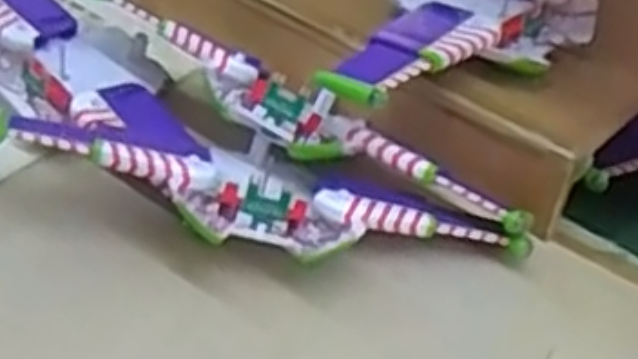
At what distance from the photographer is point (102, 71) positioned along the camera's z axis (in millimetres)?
672

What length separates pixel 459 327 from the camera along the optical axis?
56.9 centimetres

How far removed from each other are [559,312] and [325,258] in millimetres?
130

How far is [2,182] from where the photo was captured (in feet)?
2.034

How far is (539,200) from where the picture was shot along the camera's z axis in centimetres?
61.5

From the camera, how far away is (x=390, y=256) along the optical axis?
591 mm

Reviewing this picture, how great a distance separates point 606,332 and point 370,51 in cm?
19.8

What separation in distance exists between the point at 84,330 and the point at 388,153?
0.630 feet

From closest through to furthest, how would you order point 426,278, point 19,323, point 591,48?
point 19,323, point 426,278, point 591,48

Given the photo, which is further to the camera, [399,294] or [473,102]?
[473,102]

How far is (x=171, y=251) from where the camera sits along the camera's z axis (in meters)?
0.579

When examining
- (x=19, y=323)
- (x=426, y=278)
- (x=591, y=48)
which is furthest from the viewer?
(x=591, y=48)

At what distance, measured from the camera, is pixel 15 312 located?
540mm

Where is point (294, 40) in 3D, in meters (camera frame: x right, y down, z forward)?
(-0.015, -0.088, 0.697)

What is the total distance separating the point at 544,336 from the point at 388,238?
0.095 m

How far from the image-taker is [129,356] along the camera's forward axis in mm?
522

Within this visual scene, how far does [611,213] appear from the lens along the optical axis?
2.432 feet

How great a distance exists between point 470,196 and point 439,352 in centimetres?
9.5

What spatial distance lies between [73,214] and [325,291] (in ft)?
0.479

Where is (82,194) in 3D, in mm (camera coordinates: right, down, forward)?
(-133, 9, 617)

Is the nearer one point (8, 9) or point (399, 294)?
point (399, 294)

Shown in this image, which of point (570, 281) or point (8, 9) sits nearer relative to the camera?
point (570, 281)

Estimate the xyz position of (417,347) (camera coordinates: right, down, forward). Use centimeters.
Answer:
(4.9, 8.3, 55.7)
